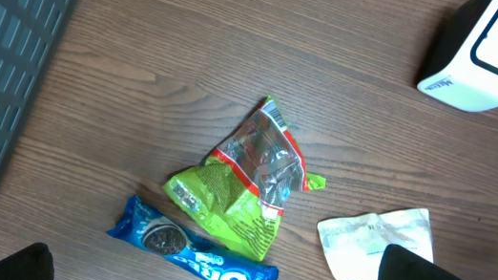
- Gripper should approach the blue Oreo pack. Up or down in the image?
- down
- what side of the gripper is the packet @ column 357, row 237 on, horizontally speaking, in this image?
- right
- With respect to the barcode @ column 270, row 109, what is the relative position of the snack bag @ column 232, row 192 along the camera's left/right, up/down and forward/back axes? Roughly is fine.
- left by 4 cm, down by 9 cm, back by 1 cm
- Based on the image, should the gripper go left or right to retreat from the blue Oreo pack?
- left
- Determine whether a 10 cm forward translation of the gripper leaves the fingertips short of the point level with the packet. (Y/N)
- Y
